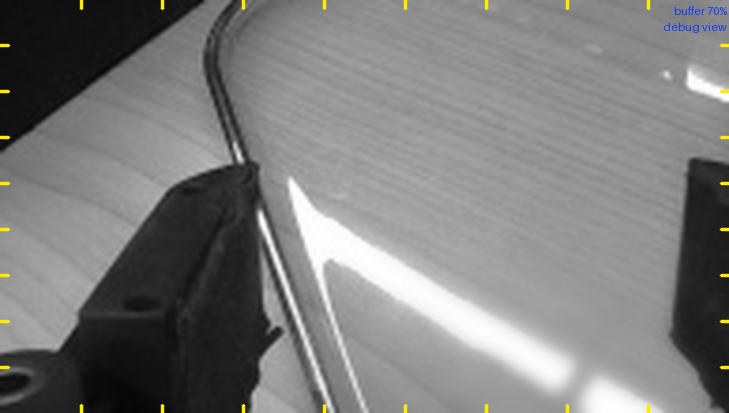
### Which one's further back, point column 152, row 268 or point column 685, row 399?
point column 685, row 399

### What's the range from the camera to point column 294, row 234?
around 196 mm

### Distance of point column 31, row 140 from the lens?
around 233 mm

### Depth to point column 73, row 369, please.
around 68 mm

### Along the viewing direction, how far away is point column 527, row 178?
around 193 mm

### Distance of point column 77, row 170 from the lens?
around 222 mm

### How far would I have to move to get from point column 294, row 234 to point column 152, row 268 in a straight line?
around 119 mm

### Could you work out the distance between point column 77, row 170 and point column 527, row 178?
around 119 mm

